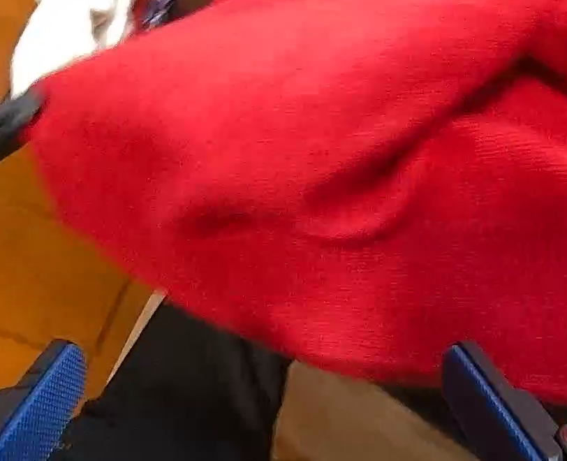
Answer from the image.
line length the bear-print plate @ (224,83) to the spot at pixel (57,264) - not visible
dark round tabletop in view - no
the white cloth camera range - 459 mm
